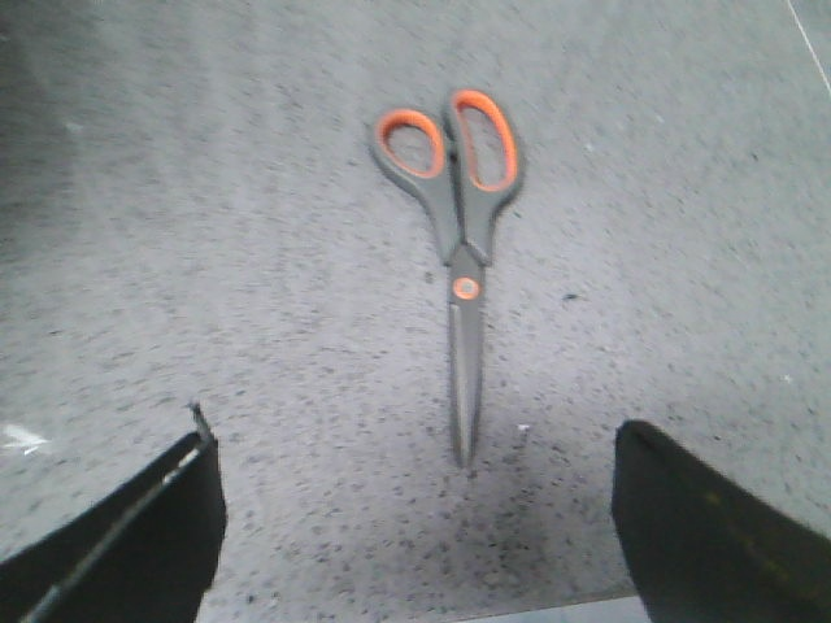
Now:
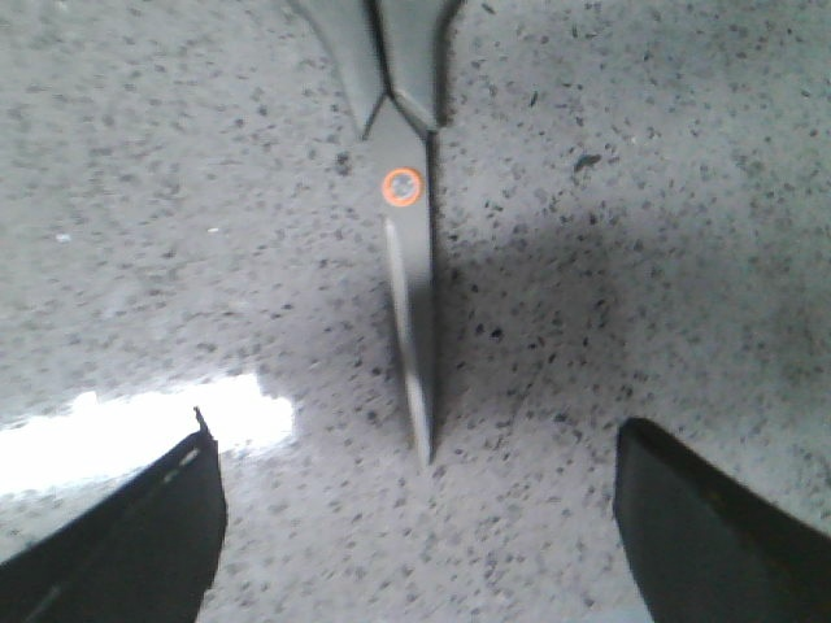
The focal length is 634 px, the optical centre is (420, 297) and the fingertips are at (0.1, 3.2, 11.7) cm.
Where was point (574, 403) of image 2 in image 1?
[563, 438]
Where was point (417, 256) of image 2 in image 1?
[471, 328]
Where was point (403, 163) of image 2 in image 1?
[468, 275]
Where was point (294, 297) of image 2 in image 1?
[389, 347]
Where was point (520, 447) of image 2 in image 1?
[527, 464]
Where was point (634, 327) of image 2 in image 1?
[600, 395]
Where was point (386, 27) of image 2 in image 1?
[465, 209]
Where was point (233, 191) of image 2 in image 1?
[361, 281]
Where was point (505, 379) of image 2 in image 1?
[519, 417]
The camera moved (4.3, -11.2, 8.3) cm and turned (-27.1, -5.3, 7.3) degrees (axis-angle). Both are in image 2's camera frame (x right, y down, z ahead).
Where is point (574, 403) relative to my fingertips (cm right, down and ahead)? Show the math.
In image 1: (563, 438)
Lens distortion: small
Corrected for the turn = (563, 438) rotated by (27.1, 5.3, -7.3) degrees = (628, 108)
Parallax in y = 108 - 403 = -295 px
Pixels from centre = 108 - 297 = -189 px
Depth = (focal length × move down - pixels from centre × move ahead) / parallax = (634 × (-11.2) - (-189) × 8.3) / (-295) = (-7100.8 - (-1568.7)) / (-295) = -5532.1 / (-295) = 18.8 cm
Right of the camera = (x - centre x) × depth / focal length = (574 - 420) × 18.8 / 634 = 4.6 cm
Down from the camera = (y - centre y) × depth / focal length = (403 - 297) × 18.8 / 634 = 3.1 cm
Offset = (right, down, depth) - fingertips = (4.6, 3.1, 18.8) - (0.1, 3.2, 11.7) = (4.5, -0.1, 7.1) cm
Would closing now pinch that exact spot? no
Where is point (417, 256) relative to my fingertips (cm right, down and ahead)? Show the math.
In image 1: (471, 328)
Lens distortion: small
Corrected for the turn = (471, 328) rotated by (27.1, 5.3, -7.3) degrees = (523, -2)
Parallax in y = -2 - 256 = -258 px
Pixels from centre = -2 - 297 = -299 px
Depth = (focal length × move down - pixels from centre × move ahead) / parallax = (634 × (-11.2) - (-299) × 8.3) / (-258) = (-7100.8 - (-2481.7)) / (-258) = -4619.1 / (-258) = 17.9 cm
Right of the camera = (x - centre x) × depth / focal length = (417 - 420) × 17.9 / 634 = -0.1 cm
Down from the camera = (y - centre y) × depth / focal length = (256 - 297) × 17.9 / 634 = -1.2 cm
Offset = (right, down, depth) - fingertips = (-0.1, -1.2, 17.9) - (0.1, 3.2, 11.7) = (-0.2, -4.4, 6.2) cm
Would closing now pinch that exact spot? no
